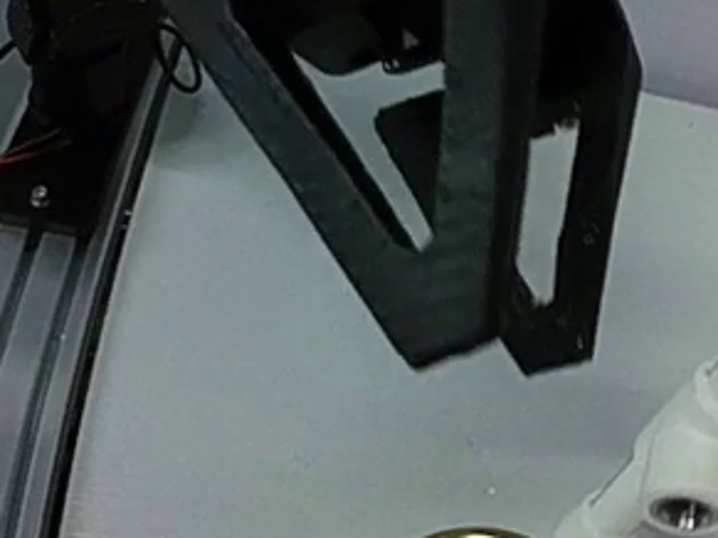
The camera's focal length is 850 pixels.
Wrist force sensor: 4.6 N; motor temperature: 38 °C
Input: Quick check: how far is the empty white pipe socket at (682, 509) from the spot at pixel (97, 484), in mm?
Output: 283 millimetres
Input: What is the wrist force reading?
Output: 4.6 N
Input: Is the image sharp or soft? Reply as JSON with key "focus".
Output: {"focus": "soft"}
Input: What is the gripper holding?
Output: The gripper doesn't appear to be holding anything.
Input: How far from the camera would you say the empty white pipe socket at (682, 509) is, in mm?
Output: 319 millimetres
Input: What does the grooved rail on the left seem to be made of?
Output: The grooved rail seems to be made of metal, probably aluminium.
